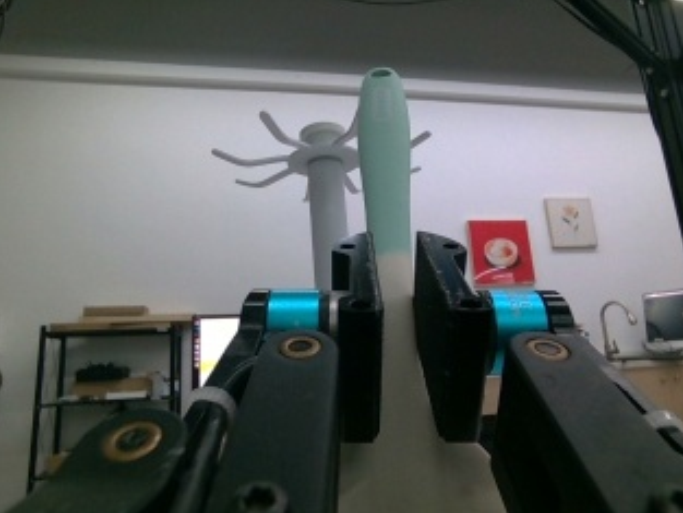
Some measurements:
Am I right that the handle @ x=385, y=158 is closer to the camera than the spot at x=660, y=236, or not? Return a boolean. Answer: true
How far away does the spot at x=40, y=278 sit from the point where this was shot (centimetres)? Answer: About 294.2 cm from the camera.
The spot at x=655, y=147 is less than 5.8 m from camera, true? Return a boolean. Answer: true
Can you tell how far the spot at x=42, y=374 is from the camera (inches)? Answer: Around 101.4 in.
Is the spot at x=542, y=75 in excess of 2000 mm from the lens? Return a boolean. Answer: true
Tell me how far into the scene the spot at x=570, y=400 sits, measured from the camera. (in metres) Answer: 0.059 m or so.
